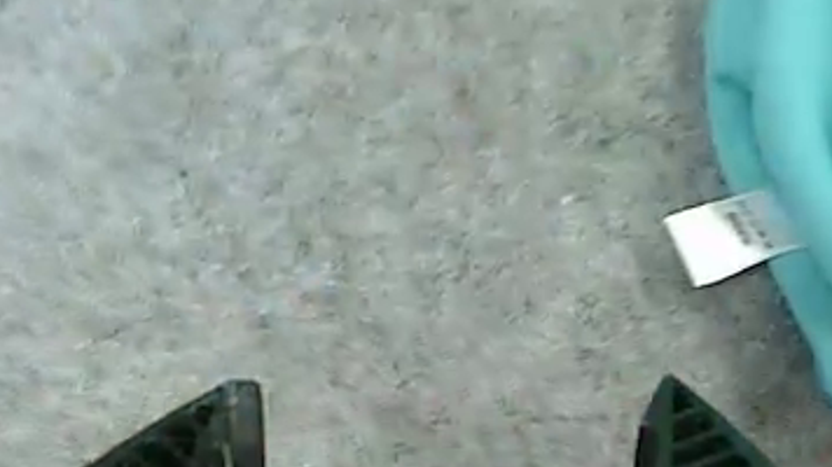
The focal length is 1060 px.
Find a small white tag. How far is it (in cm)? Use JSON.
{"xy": [732, 237], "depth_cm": 18.2}
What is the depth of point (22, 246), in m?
0.194
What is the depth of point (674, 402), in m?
0.124
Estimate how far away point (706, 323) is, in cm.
19.3
